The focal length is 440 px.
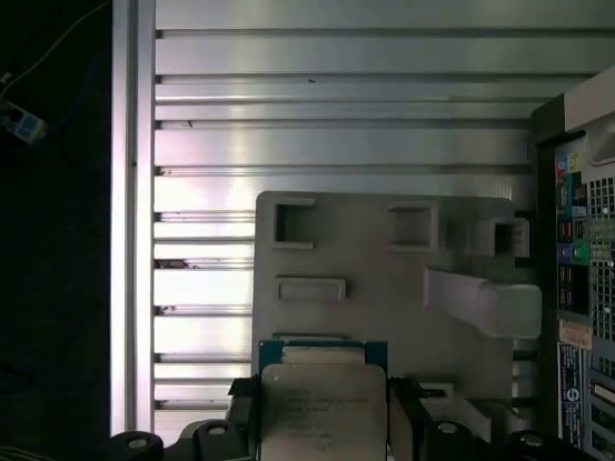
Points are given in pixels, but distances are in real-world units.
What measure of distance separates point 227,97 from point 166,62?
61 millimetres

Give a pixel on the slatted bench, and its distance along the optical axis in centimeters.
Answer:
(331, 64), 37.6 centimeters

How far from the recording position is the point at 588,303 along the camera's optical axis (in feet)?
1.052

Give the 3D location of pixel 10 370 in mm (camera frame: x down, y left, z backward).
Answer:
(376, 797, -1153)

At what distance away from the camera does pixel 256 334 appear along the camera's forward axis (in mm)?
363

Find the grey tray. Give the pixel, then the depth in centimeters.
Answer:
(387, 278), 36.7 centimeters

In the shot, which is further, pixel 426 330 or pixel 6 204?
pixel 6 204

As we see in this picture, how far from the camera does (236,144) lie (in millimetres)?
373

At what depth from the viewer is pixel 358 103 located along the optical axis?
37.6 centimetres

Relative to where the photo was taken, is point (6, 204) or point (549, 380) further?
point (6, 204)

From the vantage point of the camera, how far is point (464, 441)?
10.4 centimetres

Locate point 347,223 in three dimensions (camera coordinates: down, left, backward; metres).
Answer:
(-0.006, -0.033, -0.367)

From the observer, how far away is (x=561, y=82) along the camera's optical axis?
14.90 inches

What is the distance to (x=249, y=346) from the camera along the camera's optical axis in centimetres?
37.0

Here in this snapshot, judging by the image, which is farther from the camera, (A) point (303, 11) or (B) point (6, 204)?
(B) point (6, 204)

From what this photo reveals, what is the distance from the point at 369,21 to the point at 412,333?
26.8cm

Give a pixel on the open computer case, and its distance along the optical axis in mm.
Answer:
(614,287), 294 mm

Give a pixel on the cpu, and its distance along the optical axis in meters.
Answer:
(323, 417), 0.145 meters

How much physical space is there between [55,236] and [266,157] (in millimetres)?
1017

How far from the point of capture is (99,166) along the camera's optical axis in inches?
46.04

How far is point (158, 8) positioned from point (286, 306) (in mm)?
278
